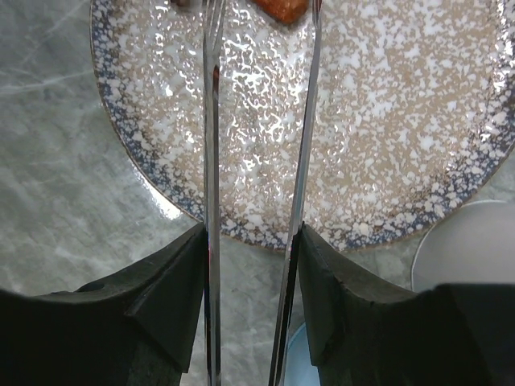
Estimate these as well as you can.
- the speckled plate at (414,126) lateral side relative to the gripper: Right
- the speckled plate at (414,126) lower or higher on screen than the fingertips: Higher
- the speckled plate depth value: 203 mm
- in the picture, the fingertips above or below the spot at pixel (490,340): Above
